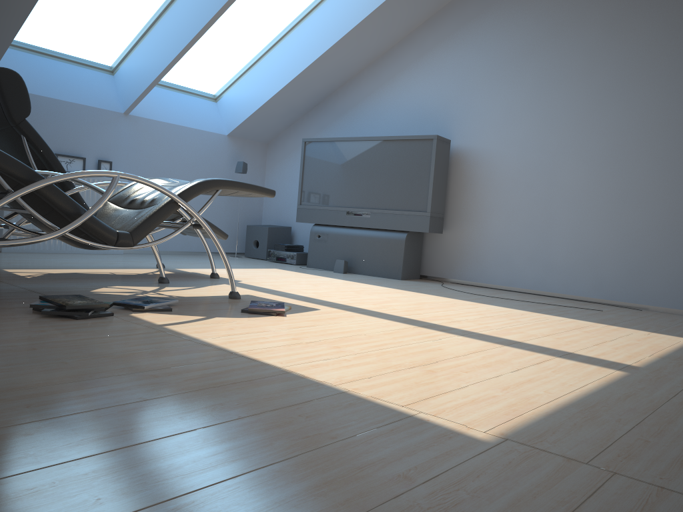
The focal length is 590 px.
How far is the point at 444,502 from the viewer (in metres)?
1.08

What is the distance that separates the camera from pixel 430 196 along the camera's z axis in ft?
18.9

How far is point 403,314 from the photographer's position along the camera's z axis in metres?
3.49

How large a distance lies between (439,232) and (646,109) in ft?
6.93

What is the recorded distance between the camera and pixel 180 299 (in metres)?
3.36

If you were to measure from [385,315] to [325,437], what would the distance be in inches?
80.2

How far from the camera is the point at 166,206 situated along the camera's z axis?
3.21 metres

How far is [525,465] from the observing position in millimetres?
1289

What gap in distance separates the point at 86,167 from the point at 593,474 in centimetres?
589

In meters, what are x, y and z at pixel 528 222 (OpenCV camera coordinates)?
(1.75, -0.32, 5.54)

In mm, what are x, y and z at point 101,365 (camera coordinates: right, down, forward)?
(-743, 338, 1832)

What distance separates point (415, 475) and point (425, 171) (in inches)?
191

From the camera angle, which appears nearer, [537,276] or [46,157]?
[46,157]

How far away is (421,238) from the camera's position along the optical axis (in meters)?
6.16

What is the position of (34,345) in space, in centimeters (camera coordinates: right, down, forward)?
(-105, 30, 202)

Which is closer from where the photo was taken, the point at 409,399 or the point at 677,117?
the point at 409,399

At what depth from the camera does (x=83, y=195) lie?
5.93 metres

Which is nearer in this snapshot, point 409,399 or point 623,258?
point 409,399

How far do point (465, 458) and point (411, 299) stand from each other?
2.99 m

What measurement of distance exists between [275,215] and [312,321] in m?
4.91

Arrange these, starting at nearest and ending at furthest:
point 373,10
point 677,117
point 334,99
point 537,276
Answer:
point 677,117 < point 537,276 < point 373,10 < point 334,99

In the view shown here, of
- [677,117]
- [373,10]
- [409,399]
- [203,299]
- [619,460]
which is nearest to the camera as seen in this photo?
[619,460]

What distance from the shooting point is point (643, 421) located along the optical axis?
1.70 meters
